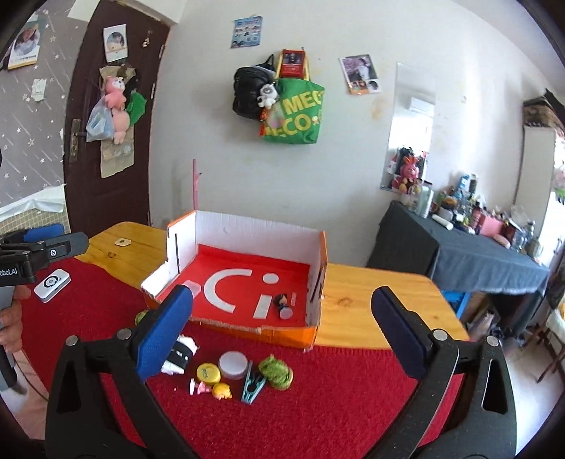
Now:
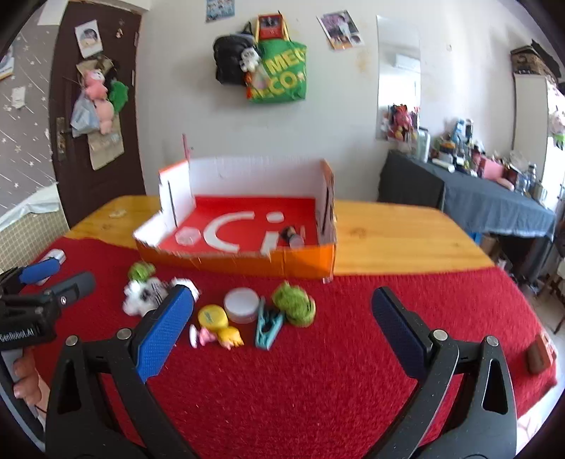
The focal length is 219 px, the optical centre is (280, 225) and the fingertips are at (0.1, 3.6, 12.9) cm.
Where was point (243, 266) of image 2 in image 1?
[237, 333]
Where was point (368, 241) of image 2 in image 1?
[351, 312]
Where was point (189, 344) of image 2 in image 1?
[188, 391]
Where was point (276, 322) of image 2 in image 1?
[259, 384]
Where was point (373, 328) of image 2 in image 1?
[338, 396]
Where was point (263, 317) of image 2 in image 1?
[250, 378]
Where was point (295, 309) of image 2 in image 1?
[276, 378]
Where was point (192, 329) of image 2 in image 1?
[191, 382]
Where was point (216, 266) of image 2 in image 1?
[214, 328]
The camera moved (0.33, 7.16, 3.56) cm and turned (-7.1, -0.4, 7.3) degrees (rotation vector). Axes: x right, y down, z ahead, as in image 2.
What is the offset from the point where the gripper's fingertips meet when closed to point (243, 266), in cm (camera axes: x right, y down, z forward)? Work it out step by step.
Match in image 1: (237, 333)
Lens distortion: too large to triangulate
Depth by eye ≈ 25.2 cm
Right of the camera ≈ -4.4 cm
Down from the camera ≈ 4.9 cm
From the fingertips = (right, down, depth) − fingertips = (-4.4, 4.9, 25.2) − (0.1, 3.6, 12.9) = (-4.5, 1.3, 12.3) cm
Between the fingers? no
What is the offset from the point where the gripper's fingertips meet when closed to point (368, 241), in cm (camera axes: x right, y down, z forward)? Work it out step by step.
Match in image 1: (351, 312)
Lens distortion: too large to triangulate
Depth by eye ≈ 35.1 cm
Right of the camera ≈ 14.9 cm
Down from the camera ≈ 2.8 cm
From the fingertips = (right, down, depth) − fingertips = (14.9, 2.8, 35.1) − (0.1, 3.6, 12.9) = (14.8, -0.8, 22.2) cm
Between the fingers? no
